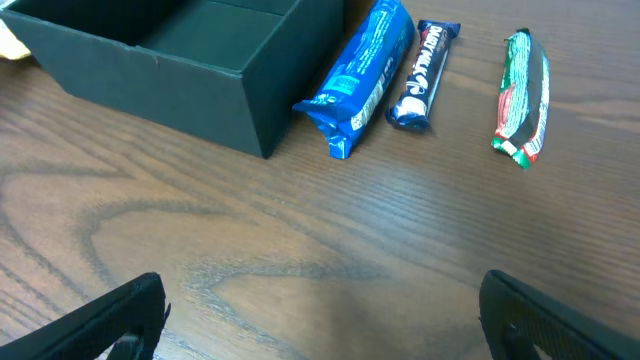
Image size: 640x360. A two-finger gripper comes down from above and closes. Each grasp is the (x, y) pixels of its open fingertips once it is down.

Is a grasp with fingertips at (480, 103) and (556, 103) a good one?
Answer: Yes

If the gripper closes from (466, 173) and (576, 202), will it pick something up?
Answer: No

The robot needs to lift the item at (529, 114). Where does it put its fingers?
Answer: [[485, 89], [555, 105]]

